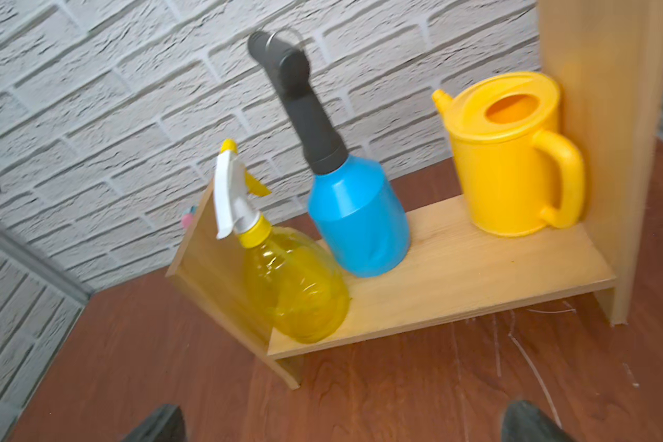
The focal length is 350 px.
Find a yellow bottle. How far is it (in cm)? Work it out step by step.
Pixel: (296, 286)
Edges: (214, 188), (334, 329)
Span in the image = sqrt((334 - 214)^2 + (329 - 188)^2) = 185 px
Real span: about 18.3 cm
Depth = focal length * real span / span in the image = 350 * 18.3 / 185 = 34.6 cm
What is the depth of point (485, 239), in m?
0.378
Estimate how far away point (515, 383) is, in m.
0.354
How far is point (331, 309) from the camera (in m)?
0.370
